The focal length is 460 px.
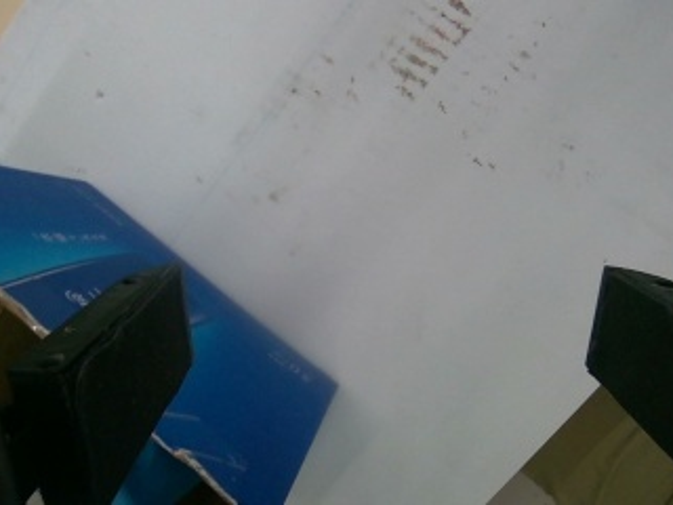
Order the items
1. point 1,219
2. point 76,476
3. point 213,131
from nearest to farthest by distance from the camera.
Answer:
point 76,476 → point 1,219 → point 213,131

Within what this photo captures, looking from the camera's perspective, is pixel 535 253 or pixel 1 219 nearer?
pixel 1 219

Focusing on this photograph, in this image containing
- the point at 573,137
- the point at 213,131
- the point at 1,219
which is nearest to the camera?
the point at 1,219

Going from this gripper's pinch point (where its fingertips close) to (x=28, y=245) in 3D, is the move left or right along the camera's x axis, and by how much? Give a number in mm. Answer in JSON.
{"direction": "left", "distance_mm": 160}

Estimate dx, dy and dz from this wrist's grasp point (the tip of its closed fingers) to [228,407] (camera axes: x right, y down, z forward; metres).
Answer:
(-0.064, 0.068, 0.107)

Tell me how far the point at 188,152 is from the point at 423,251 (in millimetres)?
185

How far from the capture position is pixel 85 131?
1.134ft

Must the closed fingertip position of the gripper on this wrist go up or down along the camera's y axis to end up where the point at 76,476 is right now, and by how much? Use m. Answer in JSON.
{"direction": "down", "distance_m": 0.024}

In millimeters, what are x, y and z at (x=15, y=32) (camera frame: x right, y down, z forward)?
(-246, -169, 349)

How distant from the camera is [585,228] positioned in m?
0.301

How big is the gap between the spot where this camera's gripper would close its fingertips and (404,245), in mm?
209

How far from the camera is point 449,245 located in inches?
12.35

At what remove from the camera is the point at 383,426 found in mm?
329

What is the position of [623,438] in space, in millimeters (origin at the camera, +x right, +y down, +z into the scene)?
(251, 163, 393)

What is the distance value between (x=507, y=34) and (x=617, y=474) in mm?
374

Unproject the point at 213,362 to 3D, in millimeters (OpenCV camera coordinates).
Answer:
(-66, 59, 246)

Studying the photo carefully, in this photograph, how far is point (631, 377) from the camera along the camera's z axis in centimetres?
8.3

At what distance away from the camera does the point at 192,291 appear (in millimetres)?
305

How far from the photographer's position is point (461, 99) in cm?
30.6

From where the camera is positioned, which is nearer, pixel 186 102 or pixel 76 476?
pixel 76 476

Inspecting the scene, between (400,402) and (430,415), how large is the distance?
2.3 centimetres

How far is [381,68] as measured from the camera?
0.312 meters

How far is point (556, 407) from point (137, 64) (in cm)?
38.8

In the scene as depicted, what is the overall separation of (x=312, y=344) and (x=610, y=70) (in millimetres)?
273

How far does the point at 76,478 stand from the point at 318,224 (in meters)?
0.269

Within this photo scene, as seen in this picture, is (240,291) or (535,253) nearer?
(535,253)

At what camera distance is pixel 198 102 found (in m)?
0.332
